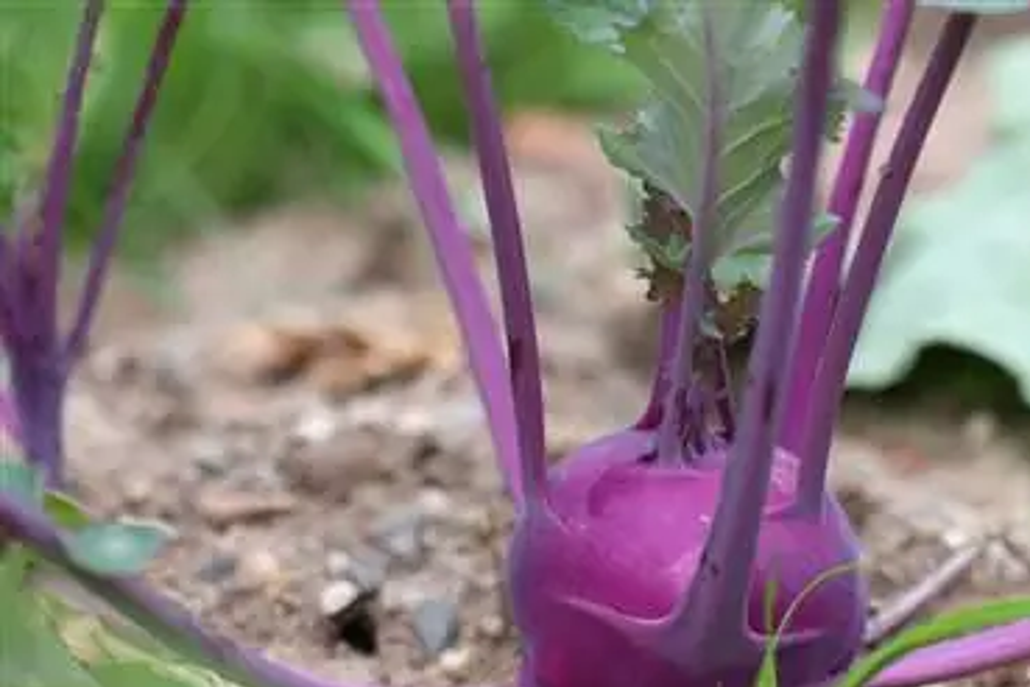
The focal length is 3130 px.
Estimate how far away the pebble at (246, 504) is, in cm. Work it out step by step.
Edges: (195, 505), (297, 505)
Actual span ≈ 2.5 cm
Span in pixels = 297 - 195 = 102 px
Distance = focal length * actual span / span in pixels = 3130 * 2.5 / 102 = 76.7 cm
